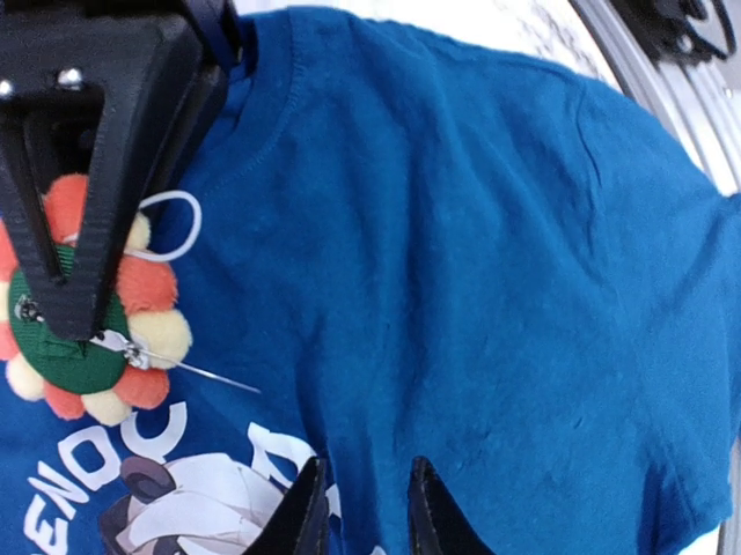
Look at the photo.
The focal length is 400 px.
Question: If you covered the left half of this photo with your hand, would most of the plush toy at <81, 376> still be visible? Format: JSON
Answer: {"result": "no"}

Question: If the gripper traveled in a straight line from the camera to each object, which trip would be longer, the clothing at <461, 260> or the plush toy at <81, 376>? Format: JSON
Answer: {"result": "the clothing"}

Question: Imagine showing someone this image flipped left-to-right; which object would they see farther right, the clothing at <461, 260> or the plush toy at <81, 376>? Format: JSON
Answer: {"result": "the plush toy"}

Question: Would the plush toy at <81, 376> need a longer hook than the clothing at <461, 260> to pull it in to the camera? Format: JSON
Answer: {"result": "no"}

